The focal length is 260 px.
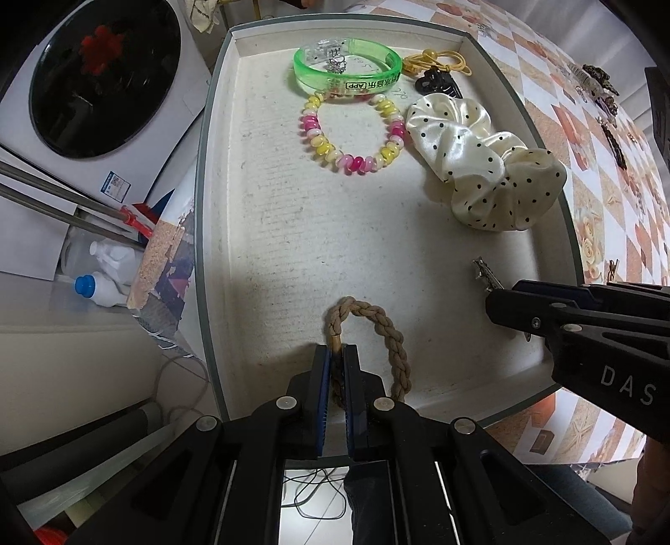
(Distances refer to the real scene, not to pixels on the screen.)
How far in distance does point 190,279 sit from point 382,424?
127 millimetres

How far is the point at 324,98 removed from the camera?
136 millimetres

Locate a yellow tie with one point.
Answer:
[440, 61]

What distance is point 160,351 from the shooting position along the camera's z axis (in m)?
0.659

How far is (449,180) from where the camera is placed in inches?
4.89

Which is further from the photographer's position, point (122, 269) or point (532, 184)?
point (122, 269)

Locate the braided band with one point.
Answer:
(377, 336)

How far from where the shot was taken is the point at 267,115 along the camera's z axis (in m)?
0.138

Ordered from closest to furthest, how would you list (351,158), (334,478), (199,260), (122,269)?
1. (199,260)
2. (351,158)
3. (122,269)
4. (334,478)

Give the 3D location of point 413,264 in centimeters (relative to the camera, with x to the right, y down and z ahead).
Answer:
(4.0, -1.1, 13.2)

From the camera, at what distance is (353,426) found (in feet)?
0.236

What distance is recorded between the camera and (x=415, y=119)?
126 millimetres

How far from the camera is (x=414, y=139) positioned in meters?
0.129

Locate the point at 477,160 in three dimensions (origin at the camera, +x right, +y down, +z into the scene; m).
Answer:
(0.075, -0.068, 0.113)

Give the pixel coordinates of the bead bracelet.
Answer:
(352, 134)

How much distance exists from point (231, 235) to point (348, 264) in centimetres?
6.6

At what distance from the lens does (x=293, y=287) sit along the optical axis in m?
0.129

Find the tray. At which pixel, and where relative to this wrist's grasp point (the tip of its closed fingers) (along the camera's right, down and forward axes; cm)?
(218, 210), offset (-6.3, -7.5, -0.8)

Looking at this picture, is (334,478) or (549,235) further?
(334,478)

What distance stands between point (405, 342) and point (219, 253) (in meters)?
0.106

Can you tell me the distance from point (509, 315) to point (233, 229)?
15.5 cm

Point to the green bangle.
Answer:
[348,71]
